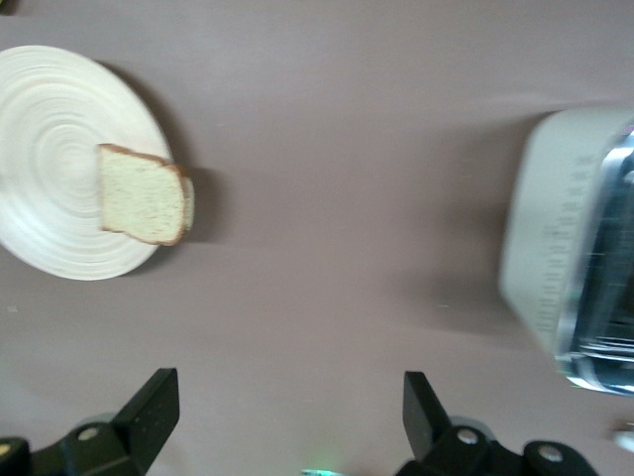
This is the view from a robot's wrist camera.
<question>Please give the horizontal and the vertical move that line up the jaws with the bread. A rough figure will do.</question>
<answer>0.20m left, 0.08m up</answer>
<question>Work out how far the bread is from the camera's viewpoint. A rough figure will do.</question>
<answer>0.48m</answer>
